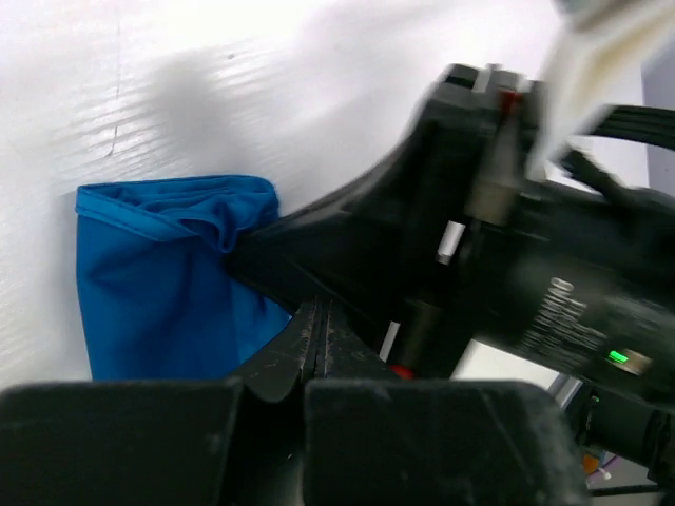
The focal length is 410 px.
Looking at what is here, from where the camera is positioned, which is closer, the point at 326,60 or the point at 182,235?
the point at 182,235

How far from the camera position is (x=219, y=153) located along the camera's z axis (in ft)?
0.59

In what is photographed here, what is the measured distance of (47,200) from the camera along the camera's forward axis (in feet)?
0.48

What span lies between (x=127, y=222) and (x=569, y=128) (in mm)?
139

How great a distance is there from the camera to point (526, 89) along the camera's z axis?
0.12 metres

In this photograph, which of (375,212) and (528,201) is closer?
(528,201)

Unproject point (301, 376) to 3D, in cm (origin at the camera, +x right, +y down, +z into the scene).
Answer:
(-0.7, 2.2, 7.7)

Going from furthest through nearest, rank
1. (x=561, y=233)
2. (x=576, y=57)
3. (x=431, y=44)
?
1. (x=431, y=44)
2. (x=561, y=233)
3. (x=576, y=57)

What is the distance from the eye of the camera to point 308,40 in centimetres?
20.1

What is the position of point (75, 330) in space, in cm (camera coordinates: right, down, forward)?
(-10.0, 2.7, 15.4)

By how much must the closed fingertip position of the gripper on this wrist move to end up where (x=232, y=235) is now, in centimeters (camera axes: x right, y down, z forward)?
(-3.8, -2.6, 1.9)

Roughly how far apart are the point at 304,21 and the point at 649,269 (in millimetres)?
179

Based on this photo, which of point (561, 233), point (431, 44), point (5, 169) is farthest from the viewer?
point (431, 44)

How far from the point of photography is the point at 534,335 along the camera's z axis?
0.367 ft

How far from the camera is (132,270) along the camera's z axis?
15.0cm

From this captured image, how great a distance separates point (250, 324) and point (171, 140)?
0.09 m

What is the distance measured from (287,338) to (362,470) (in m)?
0.07

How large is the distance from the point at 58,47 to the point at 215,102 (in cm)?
5.7

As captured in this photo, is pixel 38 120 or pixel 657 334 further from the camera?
pixel 38 120

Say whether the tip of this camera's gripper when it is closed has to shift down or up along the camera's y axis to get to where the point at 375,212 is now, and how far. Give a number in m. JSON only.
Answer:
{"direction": "up", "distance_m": 0.029}

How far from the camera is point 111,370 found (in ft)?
0.49

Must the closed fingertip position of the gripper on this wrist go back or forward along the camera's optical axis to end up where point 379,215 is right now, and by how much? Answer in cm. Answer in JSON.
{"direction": "back", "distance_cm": 3.2}

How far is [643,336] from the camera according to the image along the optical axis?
0.10m

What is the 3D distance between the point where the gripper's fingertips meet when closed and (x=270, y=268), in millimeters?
27

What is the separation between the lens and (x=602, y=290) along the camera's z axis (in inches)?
4.11

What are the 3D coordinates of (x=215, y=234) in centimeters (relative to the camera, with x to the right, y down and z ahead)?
(-5.0, -1.0, 16.6)

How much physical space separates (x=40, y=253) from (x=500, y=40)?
1.026 ft
